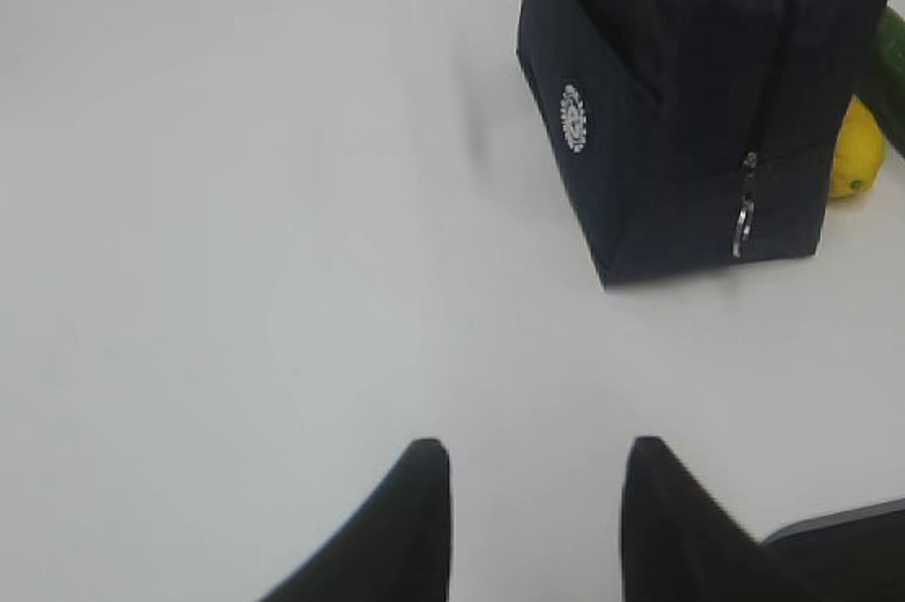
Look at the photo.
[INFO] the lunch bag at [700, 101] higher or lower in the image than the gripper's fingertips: higher
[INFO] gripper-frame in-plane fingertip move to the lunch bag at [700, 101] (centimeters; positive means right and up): (+7.3, +2.6)
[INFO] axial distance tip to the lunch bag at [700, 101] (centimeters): 25.1
